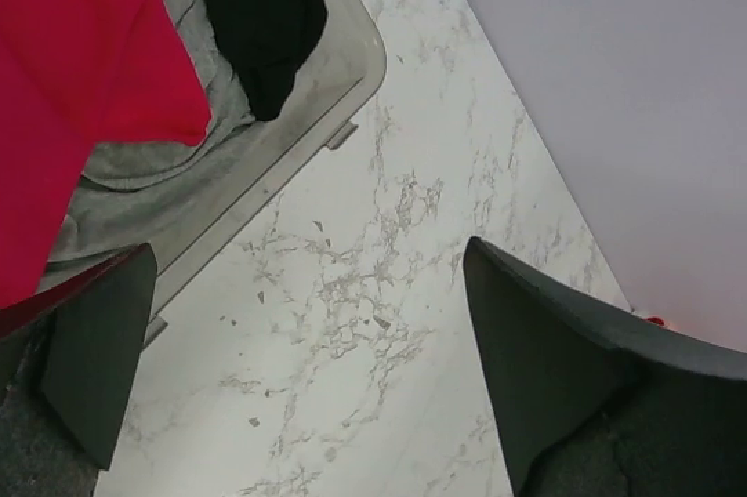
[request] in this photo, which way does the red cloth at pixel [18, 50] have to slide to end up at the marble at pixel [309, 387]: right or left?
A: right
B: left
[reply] A
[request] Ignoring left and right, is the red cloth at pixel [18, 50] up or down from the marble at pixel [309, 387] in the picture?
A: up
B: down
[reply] A
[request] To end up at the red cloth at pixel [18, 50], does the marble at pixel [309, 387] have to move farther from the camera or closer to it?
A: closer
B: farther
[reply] A
